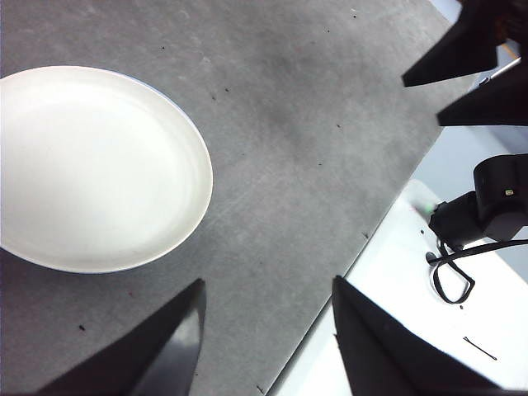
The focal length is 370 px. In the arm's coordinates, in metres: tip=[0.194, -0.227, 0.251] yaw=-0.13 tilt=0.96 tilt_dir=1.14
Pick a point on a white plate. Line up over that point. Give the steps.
White plate: at (91, 169)
Where the gripper would land: (162, 369)
Error right in the picture ≈ -0.087 m
Error up in the picture ≈ 0.159 m
Picture right, in the arm's axes = (cos(yaw), sin(yaw)) = (cos(-0.13), sin(-0.13)) = (0.992, -0.130)
Picture up, in the arm's axes = (-sin(yaw), cos(yaw)) = (0.130, 0.992)
Move = error right × picture right + error up × picture up = -0.087 × (0.992, -0.130) + 0.159 × (0.130, 0.992) = (-0.066, 0.169) m
Target = tip + move = (0.194, -0.227) + (-0.066, 0.169) = (0.128, -0.058) m
Distance to move = √((-0.066)² + 0.169²) = 0.181 m
Lined up before moving (within 0.02 m)? 0.181 ≥ 0.02, so no
